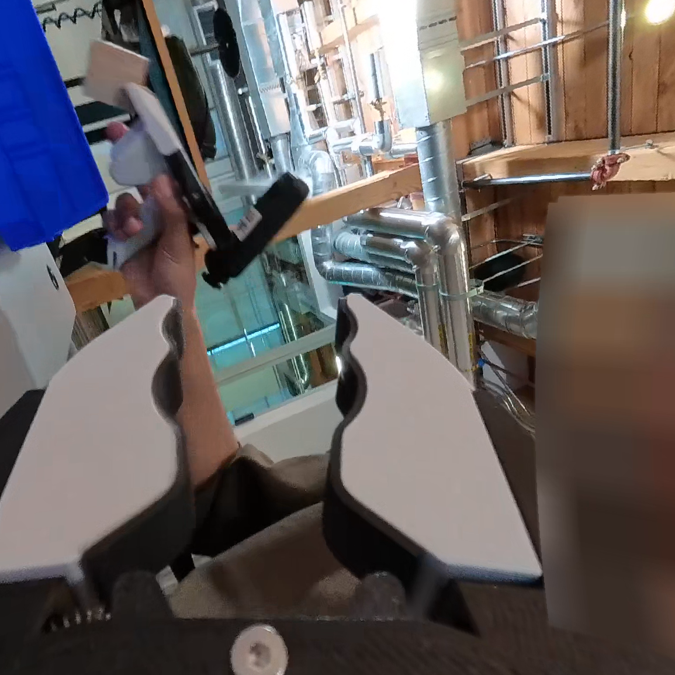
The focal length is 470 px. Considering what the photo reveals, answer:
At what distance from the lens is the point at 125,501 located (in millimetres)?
66

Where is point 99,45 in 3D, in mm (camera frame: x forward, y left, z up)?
(308, 170, 206)

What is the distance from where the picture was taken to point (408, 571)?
68 millimetres

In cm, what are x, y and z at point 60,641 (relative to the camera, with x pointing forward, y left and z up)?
(4.7, 3.0, -3.3)

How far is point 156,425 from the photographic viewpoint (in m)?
0.080

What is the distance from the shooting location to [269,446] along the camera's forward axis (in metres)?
3.365

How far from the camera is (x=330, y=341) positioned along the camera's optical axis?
15.221 feet

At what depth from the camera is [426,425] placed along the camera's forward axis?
88mm

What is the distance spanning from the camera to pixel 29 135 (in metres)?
0.275

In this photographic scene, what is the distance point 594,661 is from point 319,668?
3.2cm

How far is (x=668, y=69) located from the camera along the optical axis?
2.546 m

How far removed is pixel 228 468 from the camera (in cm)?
51.1

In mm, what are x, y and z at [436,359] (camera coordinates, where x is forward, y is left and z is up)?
(106, -20, -5)
